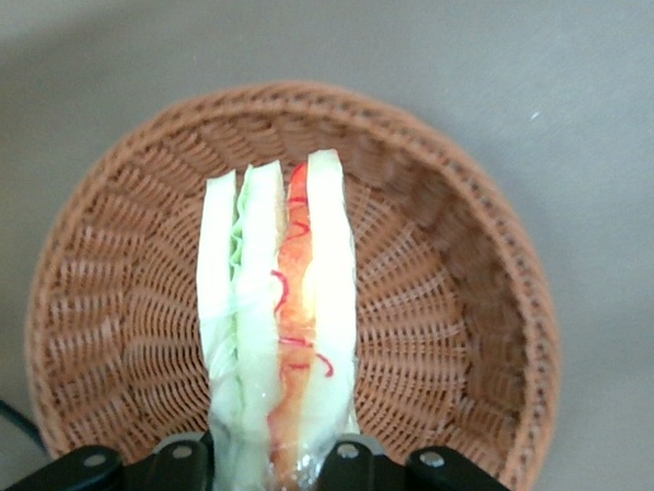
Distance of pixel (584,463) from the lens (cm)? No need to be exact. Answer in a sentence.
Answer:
Pixel (584,463) is at a depth of 30 centimetres.
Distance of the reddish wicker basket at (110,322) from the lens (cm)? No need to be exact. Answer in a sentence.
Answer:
The reddish wicker basket at (110,322) is at a depth of 31 centimetres.
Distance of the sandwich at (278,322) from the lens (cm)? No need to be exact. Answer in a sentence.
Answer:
The sandwich at (278,322) is at a depth of 14 centimetres.
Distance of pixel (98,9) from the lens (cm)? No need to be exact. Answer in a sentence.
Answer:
Pixel (98,9) is at a depth of 33 centimetres.
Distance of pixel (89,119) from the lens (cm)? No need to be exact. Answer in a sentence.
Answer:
Pixel (89,119) is at a depth of 33 centimetres.
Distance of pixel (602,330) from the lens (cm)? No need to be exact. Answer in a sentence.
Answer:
Pixel (602,330) is at a depth of 29 centimetres.
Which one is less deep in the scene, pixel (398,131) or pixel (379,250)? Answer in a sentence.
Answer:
Comparing how far pixel (398,131) and pixel (379,250) are from the camera, the nearer is pixel (398,131).
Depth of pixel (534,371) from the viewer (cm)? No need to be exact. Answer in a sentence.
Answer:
Pixel (534,371) lies at roughly 24 centimetres from the camera.
